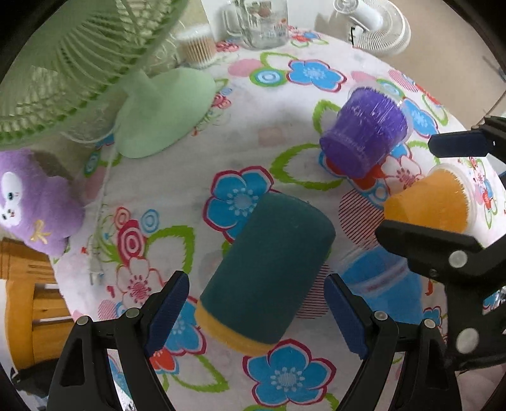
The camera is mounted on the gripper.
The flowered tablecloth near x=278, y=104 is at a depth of 8.2 inches.
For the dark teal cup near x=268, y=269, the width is 2.5 inches.
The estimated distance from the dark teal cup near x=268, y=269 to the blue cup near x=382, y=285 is 4.8 inches.
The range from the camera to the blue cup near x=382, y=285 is 5.9 inches.
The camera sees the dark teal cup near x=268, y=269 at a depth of 4.7 inches.
